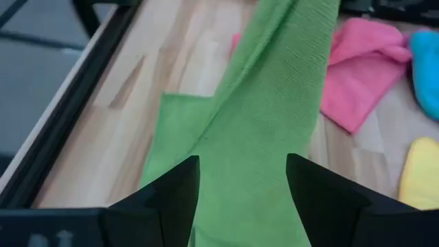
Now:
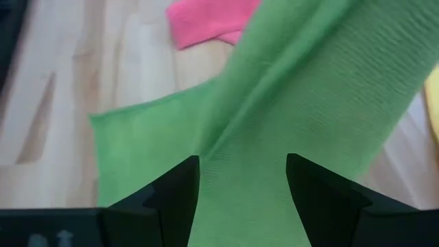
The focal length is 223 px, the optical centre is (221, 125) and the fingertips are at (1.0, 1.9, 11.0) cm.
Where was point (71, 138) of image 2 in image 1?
[144, 103]
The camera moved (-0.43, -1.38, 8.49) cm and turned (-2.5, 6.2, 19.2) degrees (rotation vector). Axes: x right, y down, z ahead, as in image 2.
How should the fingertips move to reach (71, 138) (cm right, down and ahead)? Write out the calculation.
Match in image 1: (144, 103)
Lens distortion: small
Without the rotation = (144, 103) rotated by (2.5, -6.2, -19.2) degrees = (111, 124)
Parallax in x = 111 − 71 = 40 px
Pixels from centre = 111 − 221 = -110 px
Depth = (focal length × move right − pixels from centre × move ahead) / parallax = (223 × (-0.43) − (-110) × 8.49) / 40 = (-95.89 − (-933.9)) / 40 = 838.01 / 40 = 21.0 cm
Right of the camera = (x − centre x) × depth / focal length = (71 − 221) × 21.0 / 223 = -14.1 cm
Down from the camera = (y − centre y) × depth / focal length = (138 − 125) × 21.0 / 223 = 1.2 cm
From the fingertips = (right, down, depth) − fingertips = (-14.1, 1.2, 21.0) − (1.0, 1.9, 11.0) = (-15.1, -0.7, 10.0) cm
If I closed now, would that point be between the fingertips? no
